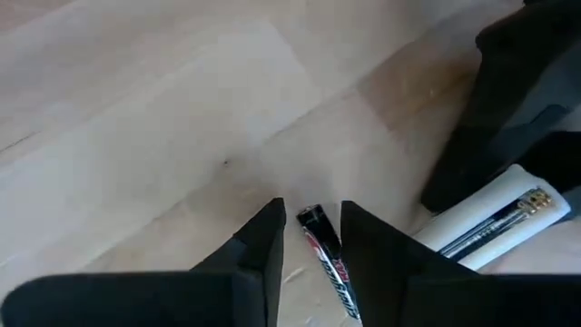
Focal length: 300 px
[request] Report the depth value at the surface at <30, 132>.
[reply] roughly 9.8 cm
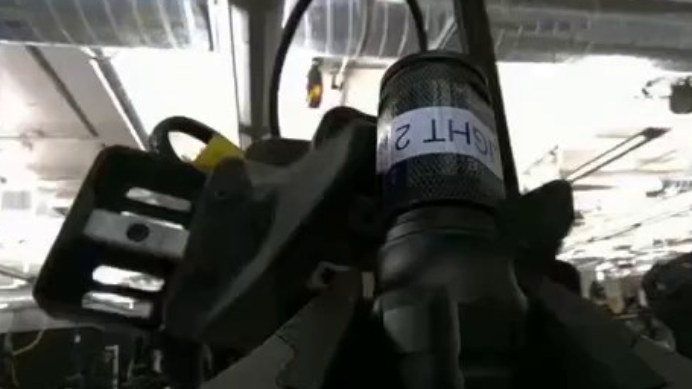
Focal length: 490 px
[request] Report the depth value at the surface at <125, 78>.
[reply] roughly 272.4 cm
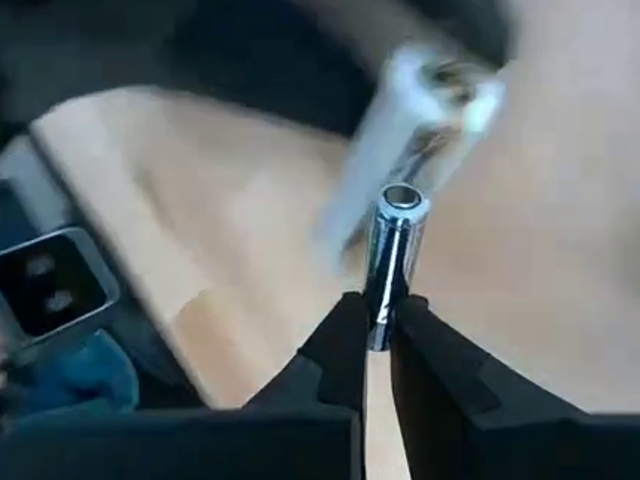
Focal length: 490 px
[request] Report the depth value at the surface at <409, 196>.
[reply] roughly 9.0 cm
